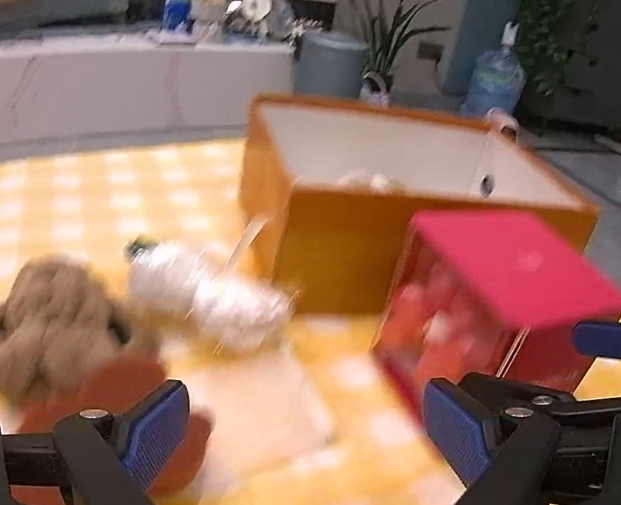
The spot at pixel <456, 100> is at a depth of 2.61 metres.
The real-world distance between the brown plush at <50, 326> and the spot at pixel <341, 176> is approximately 0.37 metres.
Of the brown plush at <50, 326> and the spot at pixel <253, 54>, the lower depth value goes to the brown plush at <50, 326>.
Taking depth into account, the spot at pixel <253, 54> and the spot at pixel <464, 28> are 1.22 metres apart.
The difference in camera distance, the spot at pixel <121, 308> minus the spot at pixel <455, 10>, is -1.95 metres.
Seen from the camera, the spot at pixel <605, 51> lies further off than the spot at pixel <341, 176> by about 1.88 metres.
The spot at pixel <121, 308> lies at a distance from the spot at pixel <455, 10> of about 2.44 metres.
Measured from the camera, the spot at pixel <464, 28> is 2.37 metres away.
